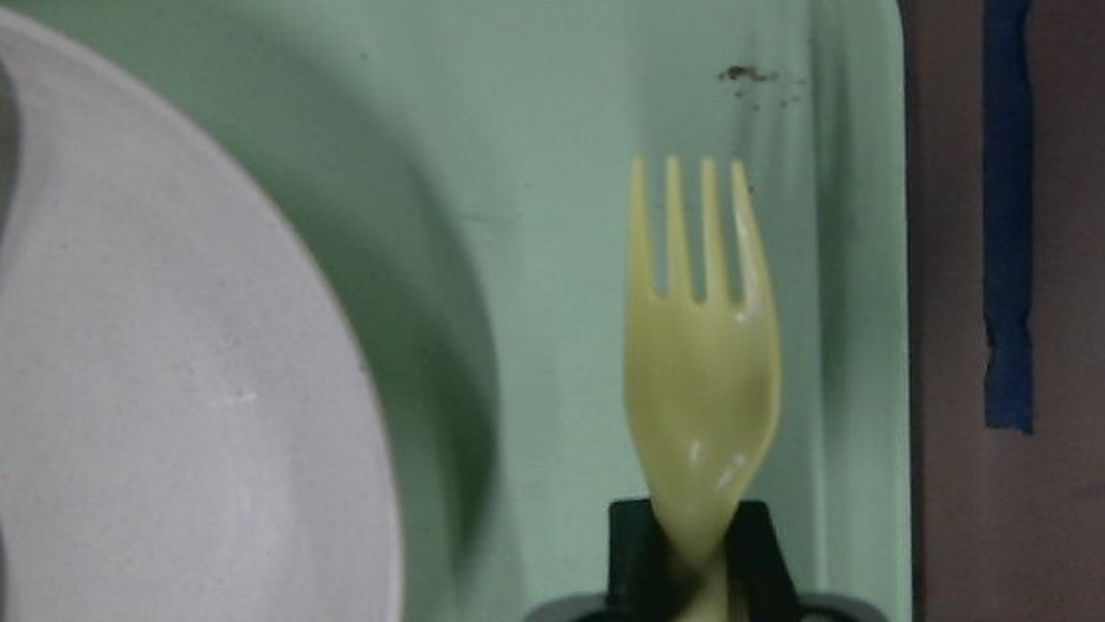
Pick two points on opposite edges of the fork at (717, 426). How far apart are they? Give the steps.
Actual size ≈ 2.4 cm
Edge pixels: (630, 426), (775, 426)
Size in pixels = 775 - 630 = 145 px
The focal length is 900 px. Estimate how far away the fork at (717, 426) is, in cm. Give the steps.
Distance = focal length · actual size / size in pixels = 900 · 2.4 / 145 = 14.9 cm
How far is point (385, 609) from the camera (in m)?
0.186
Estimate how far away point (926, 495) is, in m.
0.190
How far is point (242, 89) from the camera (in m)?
0.177
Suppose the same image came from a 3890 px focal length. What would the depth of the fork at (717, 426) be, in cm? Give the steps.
Distance = focal length · actual size / size in pixels = 3890 · 2.4 / 145 = 64.4 cm
